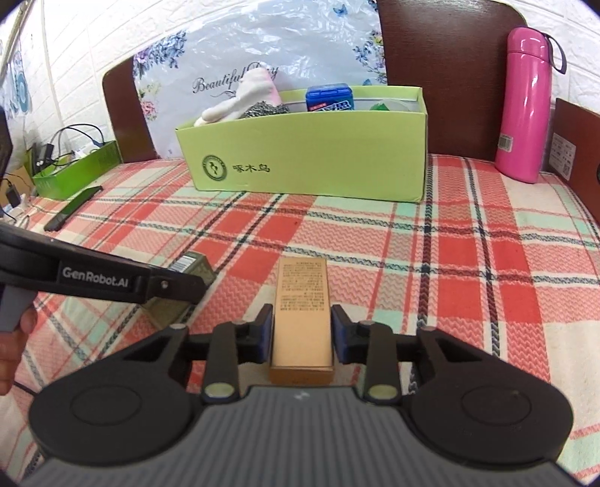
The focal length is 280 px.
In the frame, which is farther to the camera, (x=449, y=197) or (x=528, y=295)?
(x=449, y=197)

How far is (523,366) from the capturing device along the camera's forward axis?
0.373ft

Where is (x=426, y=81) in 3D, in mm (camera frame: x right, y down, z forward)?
(166, -217, 298)

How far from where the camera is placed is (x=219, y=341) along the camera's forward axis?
0.082 m

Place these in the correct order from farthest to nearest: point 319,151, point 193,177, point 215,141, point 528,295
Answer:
point 193,177 → point 215,141 → point 319,151 → point 528,295

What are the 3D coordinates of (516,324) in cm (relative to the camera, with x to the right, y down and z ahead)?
(14.0, 5.2, 13.6)

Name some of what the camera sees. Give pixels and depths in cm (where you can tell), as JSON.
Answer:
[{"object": "green carton", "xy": [195, 264], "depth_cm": 18.8}, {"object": "dark phone", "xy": [73, 208], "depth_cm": 39.5}, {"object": "pink flask", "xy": [525, 105]}, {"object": "open lime-green box", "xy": [311, 157], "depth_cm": 25.8}, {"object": "gold carton", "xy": [302, 285], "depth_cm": 14.7}]

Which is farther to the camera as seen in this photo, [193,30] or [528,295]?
[193,30]

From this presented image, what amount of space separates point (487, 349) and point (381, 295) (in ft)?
0.265

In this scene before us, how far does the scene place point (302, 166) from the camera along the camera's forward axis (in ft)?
0.881

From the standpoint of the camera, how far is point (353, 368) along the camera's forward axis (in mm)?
131

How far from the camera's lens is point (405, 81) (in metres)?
0.310

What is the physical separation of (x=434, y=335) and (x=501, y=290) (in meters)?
0.125

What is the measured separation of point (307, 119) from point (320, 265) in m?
0.145

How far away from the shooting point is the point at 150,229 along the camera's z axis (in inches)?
11.41

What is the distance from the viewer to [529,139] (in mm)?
226

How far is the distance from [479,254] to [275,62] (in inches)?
14.56

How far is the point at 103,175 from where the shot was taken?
0.559 m
